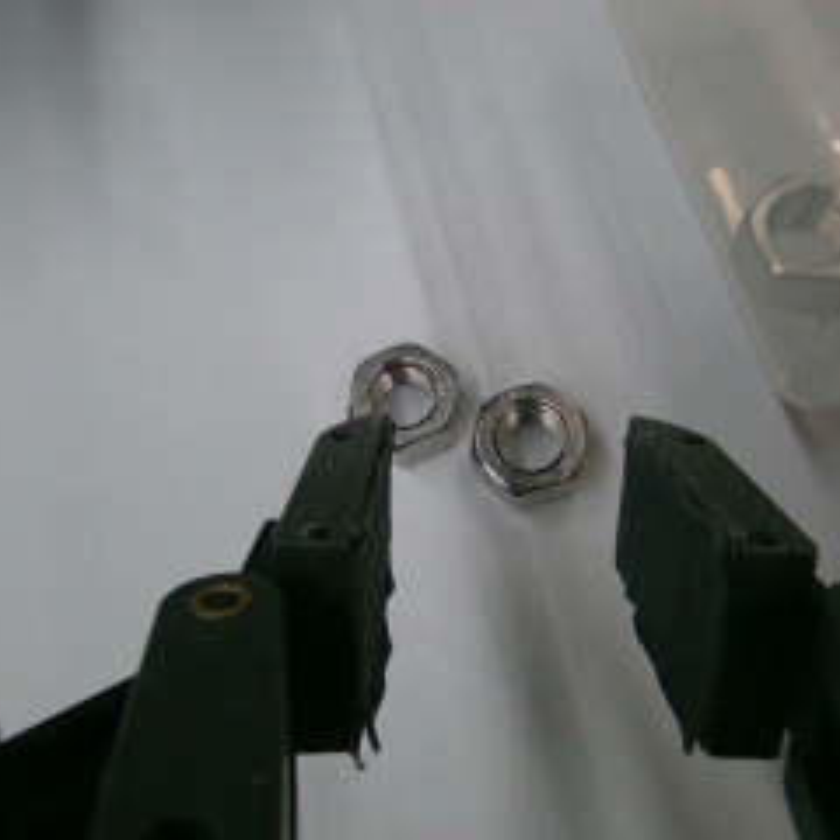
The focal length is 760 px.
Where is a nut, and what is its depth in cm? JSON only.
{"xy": [530, 407], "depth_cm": 15.4}
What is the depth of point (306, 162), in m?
0.189
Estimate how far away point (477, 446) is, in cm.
15.0
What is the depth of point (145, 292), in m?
0.181
